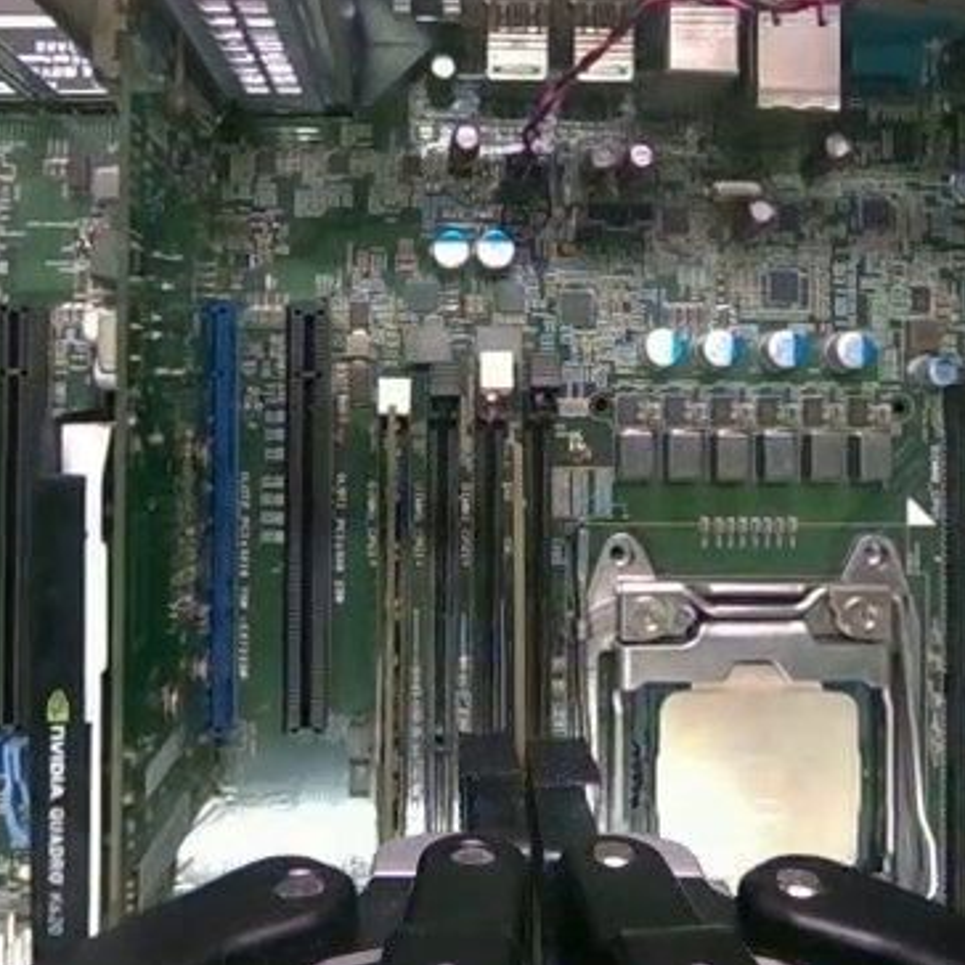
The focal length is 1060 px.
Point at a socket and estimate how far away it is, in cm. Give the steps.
Position in the image: (756, 751)
Edges: (587, 715), (923, 715)
Size in pixels = 923 - 587 = 336 px
Actual size: about 7.3 cm
Distance = focal length * actual size / size in pixels = 1060 * 7.3 / 336 = 23.0 cm
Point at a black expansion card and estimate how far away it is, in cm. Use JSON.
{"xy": [70, 709], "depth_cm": 15.7}
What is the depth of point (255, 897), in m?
0.098
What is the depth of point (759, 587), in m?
0.226
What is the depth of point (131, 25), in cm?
16.1
